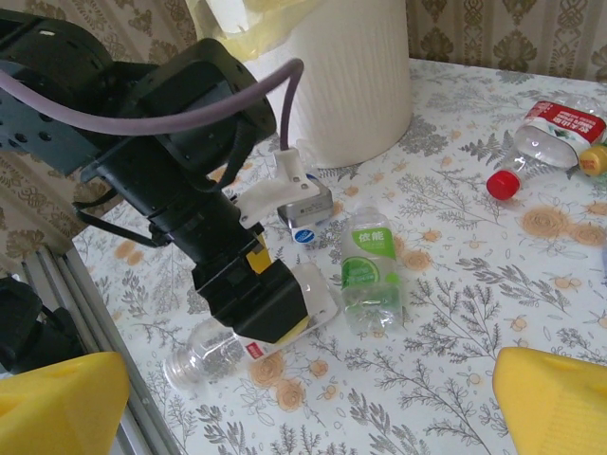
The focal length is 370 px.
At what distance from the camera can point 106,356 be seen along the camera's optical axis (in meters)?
0.086

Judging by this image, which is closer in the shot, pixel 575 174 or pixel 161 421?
pixel 161 421

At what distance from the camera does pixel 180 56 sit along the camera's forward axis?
0.220 meters

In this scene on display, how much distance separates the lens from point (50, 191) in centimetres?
68.6

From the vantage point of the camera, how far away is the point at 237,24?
42.1 cm

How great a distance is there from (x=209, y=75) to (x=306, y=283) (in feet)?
0.767

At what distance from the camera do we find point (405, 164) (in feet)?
1.745

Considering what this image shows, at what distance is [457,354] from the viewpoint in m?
0.341

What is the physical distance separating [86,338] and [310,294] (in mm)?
347

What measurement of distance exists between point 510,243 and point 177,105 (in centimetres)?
35.9

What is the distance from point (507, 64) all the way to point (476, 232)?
364 millimetres

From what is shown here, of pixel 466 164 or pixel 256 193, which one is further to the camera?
pixel 466 164

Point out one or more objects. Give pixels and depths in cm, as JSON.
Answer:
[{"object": "loose red cap", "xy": [502, 183], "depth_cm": 40.8}]

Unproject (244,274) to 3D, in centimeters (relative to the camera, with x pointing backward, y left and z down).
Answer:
(-27.8, 4.7, 3.5)

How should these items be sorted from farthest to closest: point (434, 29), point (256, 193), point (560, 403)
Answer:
point (434, 29)
point (256, 193)
point (560, 403)

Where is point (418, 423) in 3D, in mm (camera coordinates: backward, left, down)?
(-315, -96, 168)

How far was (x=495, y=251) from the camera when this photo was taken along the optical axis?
39.7 cm

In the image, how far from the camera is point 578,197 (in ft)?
1.339
